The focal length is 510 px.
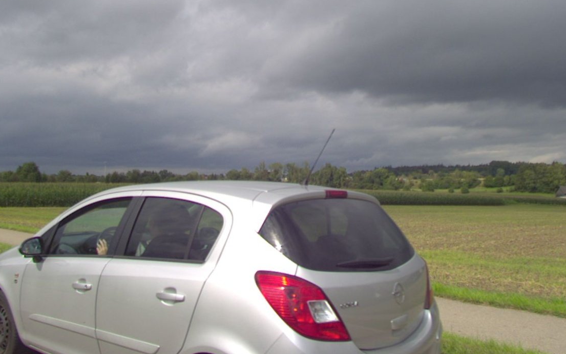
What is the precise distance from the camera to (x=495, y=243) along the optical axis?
90.1ft

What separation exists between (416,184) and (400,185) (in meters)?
0.06

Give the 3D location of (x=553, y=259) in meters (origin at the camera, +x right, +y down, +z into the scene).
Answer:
(10.24, 3.05, 19.96)

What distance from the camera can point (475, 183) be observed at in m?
2.00

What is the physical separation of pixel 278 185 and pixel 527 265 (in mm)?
18339

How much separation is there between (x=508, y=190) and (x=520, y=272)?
1534 cm

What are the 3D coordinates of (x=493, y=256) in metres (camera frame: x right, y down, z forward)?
(8.30, 3.05, 20.70)

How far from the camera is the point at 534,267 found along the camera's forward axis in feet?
55.8

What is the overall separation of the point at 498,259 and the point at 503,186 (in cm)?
1957

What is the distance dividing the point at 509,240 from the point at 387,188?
30164 millimetres

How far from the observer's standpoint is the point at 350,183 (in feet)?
7.54

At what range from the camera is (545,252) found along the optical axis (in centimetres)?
2362

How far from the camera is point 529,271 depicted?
1589 cm

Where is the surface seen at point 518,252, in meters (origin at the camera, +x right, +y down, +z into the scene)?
(10.32, 3.20, 23.00)

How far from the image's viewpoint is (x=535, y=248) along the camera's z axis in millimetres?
24848

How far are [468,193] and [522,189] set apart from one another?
7.4 inches

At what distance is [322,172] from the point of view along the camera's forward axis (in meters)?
2.53

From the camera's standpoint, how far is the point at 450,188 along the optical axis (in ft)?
6.60
